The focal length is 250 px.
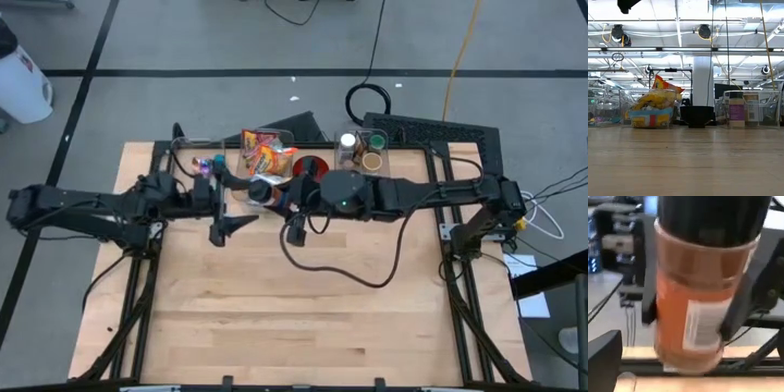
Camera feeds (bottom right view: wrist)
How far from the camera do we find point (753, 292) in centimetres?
14.2

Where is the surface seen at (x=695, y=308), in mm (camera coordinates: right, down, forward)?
(4, 6, 109)

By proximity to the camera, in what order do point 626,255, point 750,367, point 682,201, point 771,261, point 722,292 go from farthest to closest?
point 750,367
point 626,255
point 771,261
point 722,292
point 682,201

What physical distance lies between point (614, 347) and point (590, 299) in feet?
15.178

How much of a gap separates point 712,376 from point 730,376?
5.0 cm

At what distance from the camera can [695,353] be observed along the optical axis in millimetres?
125

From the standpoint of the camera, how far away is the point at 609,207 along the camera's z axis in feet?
0.602

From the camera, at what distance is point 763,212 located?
91mm

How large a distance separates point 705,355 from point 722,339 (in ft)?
0.042

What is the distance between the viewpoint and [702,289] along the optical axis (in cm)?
10.3

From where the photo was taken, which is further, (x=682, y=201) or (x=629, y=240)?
(x=629, y=240)

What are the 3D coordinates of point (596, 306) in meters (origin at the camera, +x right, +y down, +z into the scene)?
(-1.459, 0.208, 4.021)

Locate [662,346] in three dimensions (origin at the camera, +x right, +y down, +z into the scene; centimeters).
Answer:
(-1.3, 2.8, 13.2)

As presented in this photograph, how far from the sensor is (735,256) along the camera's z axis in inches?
3.73

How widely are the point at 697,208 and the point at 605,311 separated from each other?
3949 mm

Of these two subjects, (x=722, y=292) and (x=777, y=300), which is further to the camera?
(x=777, y=300)

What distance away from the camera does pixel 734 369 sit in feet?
2.244

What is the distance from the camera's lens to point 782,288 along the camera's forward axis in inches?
6.97

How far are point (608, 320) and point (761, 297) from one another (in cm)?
350.7

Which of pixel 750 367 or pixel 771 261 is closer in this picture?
pixel 771 261

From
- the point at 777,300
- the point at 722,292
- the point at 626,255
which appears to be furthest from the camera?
the point at 626,255

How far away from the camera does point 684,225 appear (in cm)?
8.9

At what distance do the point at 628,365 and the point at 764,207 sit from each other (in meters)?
0.702
